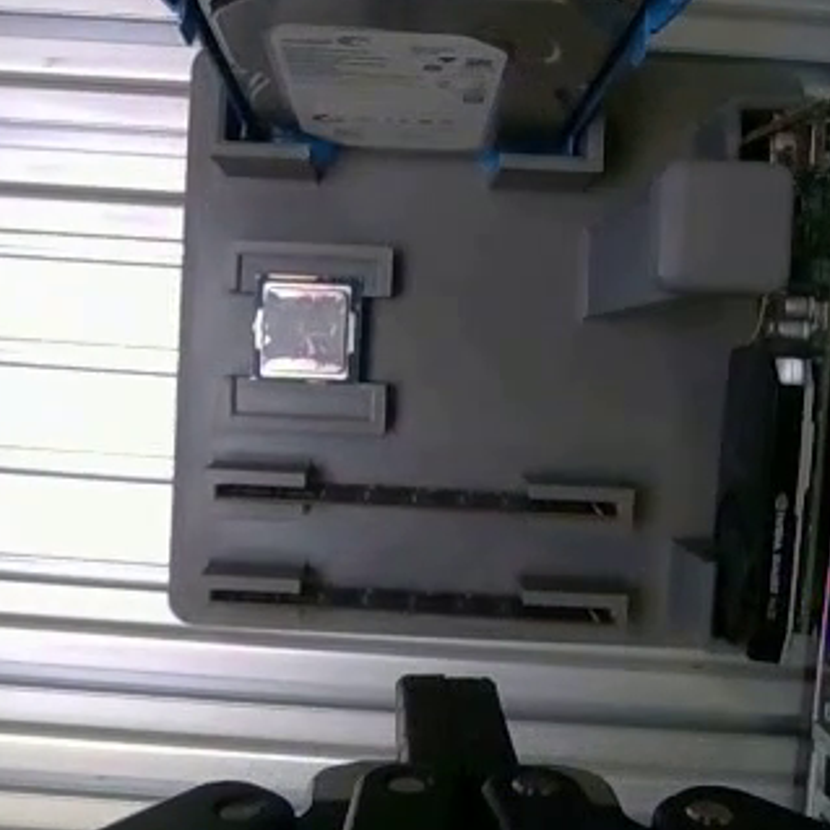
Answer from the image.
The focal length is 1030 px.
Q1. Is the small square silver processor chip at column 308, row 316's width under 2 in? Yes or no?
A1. yes

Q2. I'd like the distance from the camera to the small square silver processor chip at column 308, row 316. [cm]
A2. about 35.0 cm

